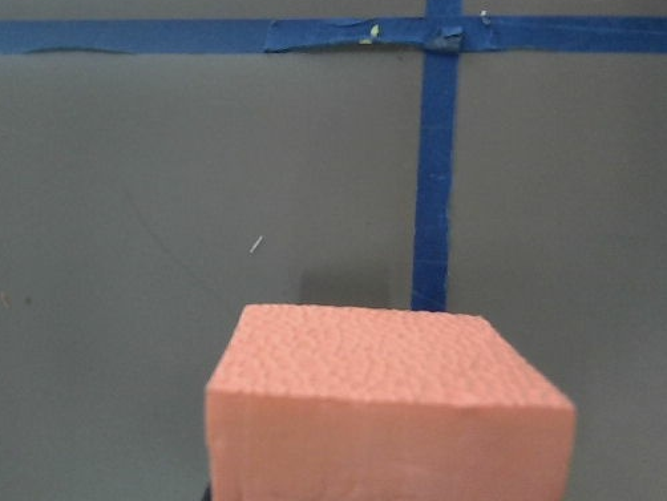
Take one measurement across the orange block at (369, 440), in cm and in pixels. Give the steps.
Real size ≈ 5.9 cm
Edge pixels: (207, 440), (571, 440)
Size in the image = 571 − 207 = 364 px
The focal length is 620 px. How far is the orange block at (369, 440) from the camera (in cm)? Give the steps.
Distance from the camera = focal length × real size ÷ size in the image = 620 × 5.9 ÷ 364 = 10.0 cm
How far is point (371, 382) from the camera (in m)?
0.106
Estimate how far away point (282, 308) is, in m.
0.154
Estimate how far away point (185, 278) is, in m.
0.185
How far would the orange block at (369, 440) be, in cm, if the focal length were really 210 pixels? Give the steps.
Distance from the camera = focal length × real size ÷ size in the image = 210 × 5.9 ÷ 364 = 3.4 cm
